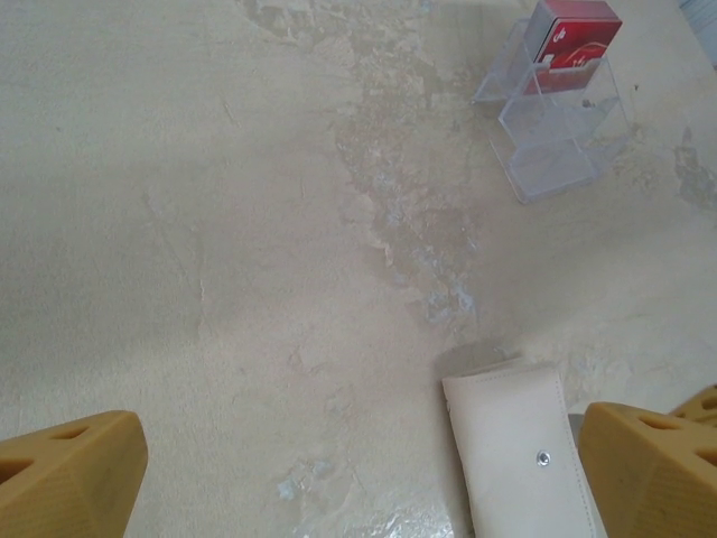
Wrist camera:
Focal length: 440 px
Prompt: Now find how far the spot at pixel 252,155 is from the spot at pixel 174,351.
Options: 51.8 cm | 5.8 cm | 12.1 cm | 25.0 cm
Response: 12.1 cm

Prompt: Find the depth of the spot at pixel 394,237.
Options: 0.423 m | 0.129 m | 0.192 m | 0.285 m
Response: 0.285 m

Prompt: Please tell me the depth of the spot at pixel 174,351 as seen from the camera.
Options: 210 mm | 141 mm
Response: 210 mm

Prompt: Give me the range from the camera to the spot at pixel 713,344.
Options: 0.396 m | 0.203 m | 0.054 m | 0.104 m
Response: 0.396 m

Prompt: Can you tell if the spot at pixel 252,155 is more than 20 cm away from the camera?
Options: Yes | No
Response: Yes

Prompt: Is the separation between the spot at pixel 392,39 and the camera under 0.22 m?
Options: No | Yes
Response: No

